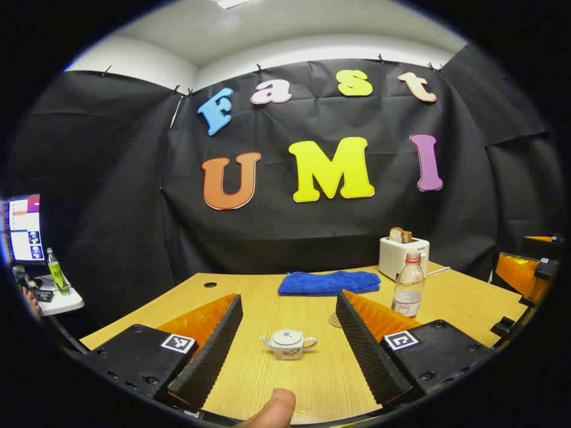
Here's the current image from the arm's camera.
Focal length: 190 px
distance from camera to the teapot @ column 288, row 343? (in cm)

Roughly 24.0 centimeters

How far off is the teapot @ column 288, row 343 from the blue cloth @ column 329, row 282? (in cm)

Roughly 37.7 centimeters

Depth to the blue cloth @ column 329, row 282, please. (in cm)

Roughly 58.8 centimeters

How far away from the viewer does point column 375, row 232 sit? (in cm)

Roughly 71.4 centimeters

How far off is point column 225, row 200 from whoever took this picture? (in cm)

Roughly 83.6 centimeters

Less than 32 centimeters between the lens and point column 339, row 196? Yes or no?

No

